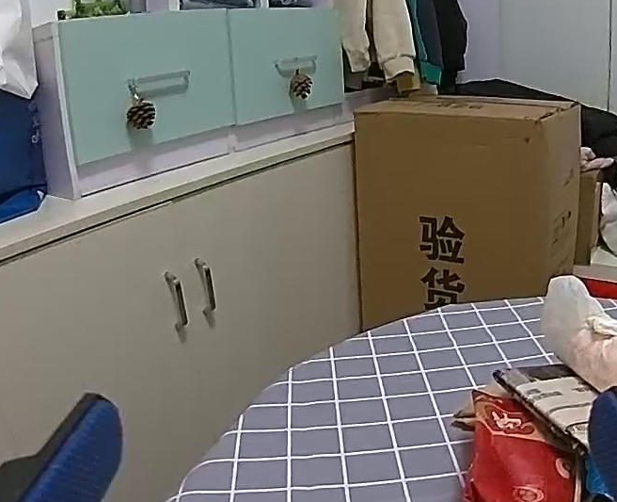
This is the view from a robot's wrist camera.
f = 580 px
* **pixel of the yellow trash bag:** Not in view.
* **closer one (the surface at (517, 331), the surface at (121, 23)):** The surface at (517, 331).
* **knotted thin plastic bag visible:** 1.
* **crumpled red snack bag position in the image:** (517, 482)
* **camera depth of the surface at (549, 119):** 1029mm.
